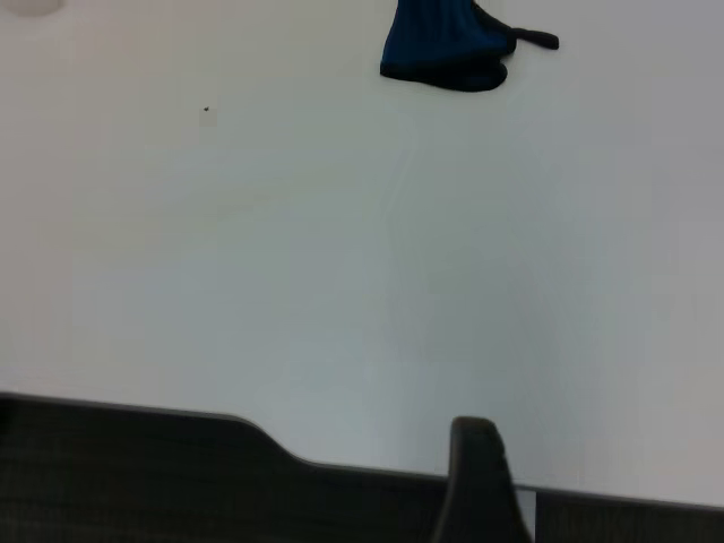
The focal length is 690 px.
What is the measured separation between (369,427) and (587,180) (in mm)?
257

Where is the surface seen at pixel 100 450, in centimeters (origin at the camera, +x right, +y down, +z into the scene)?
(-17.5, 11.9, 47.4)

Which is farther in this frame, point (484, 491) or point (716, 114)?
point (716, 114)

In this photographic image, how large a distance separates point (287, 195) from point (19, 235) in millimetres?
205

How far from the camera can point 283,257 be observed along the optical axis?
1.697 ft

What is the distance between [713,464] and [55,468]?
0.44 metres

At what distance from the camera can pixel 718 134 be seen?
21.84 inches

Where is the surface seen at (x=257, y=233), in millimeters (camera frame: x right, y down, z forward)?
(-75, -33, 525)

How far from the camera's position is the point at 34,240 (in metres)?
0.53

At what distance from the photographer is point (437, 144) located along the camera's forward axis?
0.56 metres

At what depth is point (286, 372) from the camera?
48.1 centimetres

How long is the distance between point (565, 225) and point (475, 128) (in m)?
0.11

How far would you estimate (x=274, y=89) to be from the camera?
57.9cm

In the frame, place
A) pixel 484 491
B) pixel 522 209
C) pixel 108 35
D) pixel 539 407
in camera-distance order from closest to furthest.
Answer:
1. pixel 484 491
2. pixel 539 407
3. pixel 522 209
4. pixel 108 35

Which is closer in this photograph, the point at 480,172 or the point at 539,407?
the point at 539,407

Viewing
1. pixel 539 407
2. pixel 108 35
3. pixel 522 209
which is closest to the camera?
pixel 539 407

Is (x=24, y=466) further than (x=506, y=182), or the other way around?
(x=506, y=182)

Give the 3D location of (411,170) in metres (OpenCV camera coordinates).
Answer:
(0.044, -0.085, 0.546)

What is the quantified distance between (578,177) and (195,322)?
1.029 feet

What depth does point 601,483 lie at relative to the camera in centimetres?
44.8

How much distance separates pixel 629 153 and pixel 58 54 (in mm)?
483

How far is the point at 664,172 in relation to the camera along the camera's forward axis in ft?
1.78

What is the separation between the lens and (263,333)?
1.618ft
